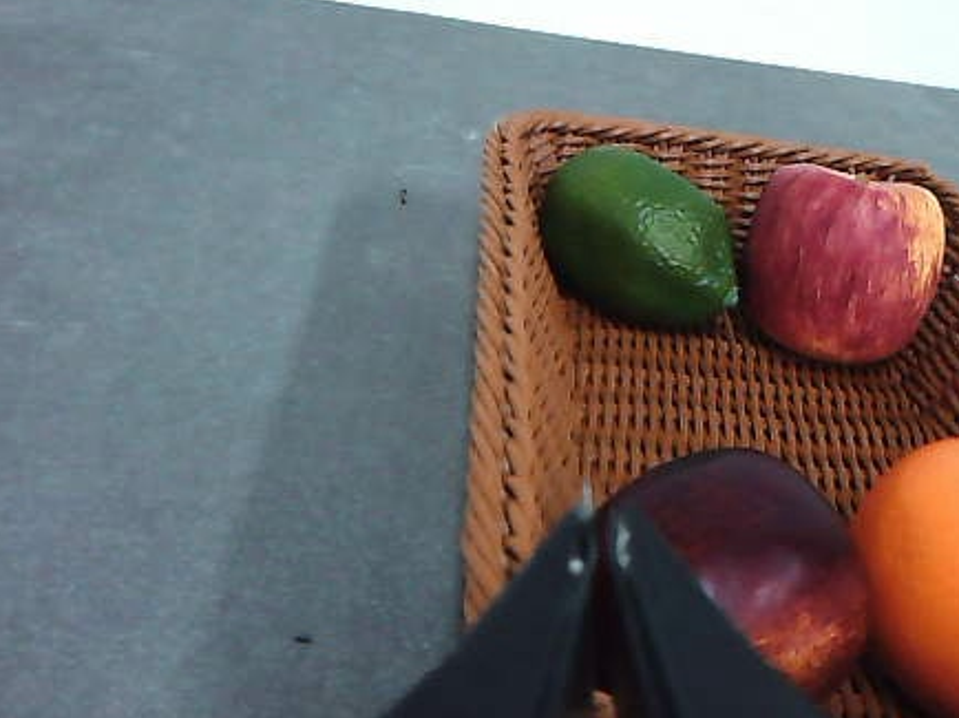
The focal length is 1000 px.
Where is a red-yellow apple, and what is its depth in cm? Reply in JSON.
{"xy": [845, 248], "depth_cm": 34.1}
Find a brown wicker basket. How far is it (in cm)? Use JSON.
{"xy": [586, 398], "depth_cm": 33.7}
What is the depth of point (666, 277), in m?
0.35
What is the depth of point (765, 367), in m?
0.37
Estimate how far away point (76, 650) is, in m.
0.24
